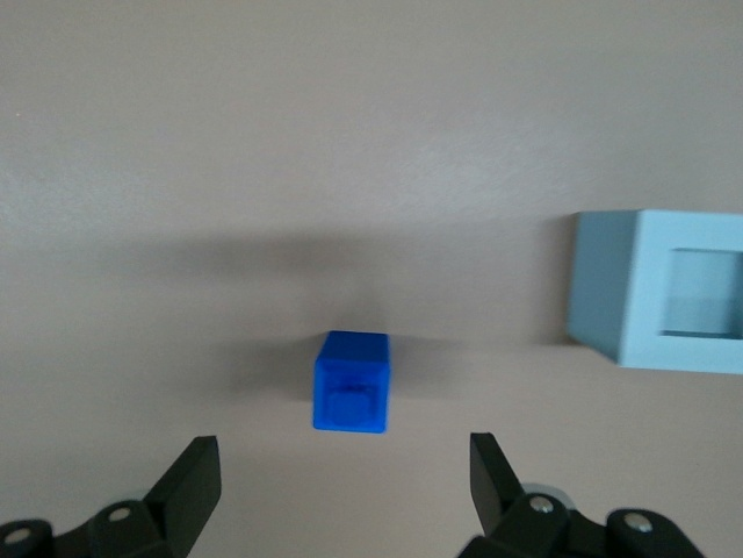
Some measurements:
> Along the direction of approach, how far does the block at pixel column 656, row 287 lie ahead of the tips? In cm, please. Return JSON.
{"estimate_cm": 10.2}
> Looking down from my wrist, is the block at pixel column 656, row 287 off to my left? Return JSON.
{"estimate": false}
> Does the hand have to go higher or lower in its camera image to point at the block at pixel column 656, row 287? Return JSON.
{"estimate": "up"}
